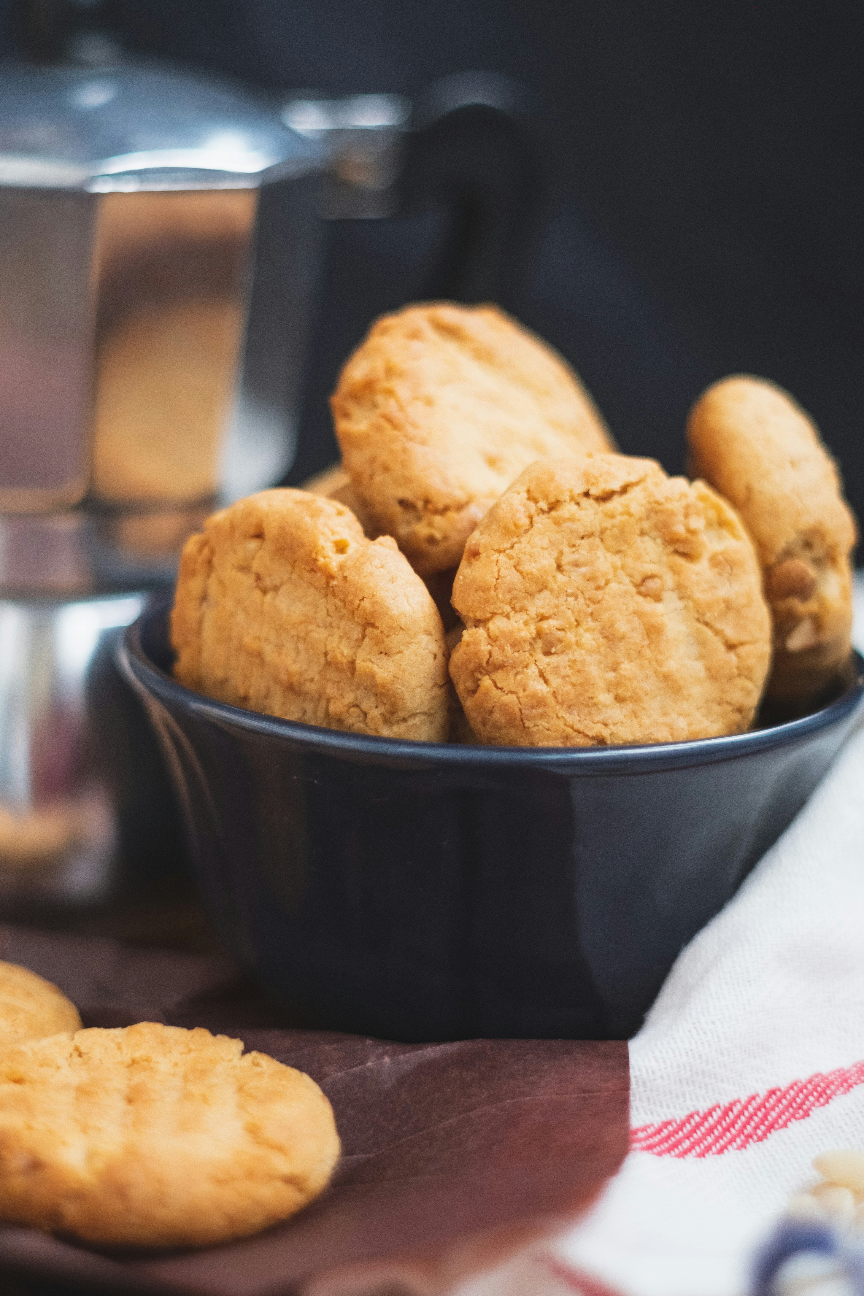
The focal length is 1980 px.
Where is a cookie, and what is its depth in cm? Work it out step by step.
Position in the image: (608, 610)
Opposite edges: (460, 613), (766, 608)
Span in the image = sqrt((766 - 460)**2 + (613 - 608)**2) = 306 px
Physical span ~ 5.2 cm
Distance from the camera = focal length * physical span / span in the image = 1980 * 5.2 / 306 = 33.6 cm
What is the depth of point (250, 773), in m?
0.346
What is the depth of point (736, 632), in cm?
34.3
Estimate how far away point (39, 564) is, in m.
0.426
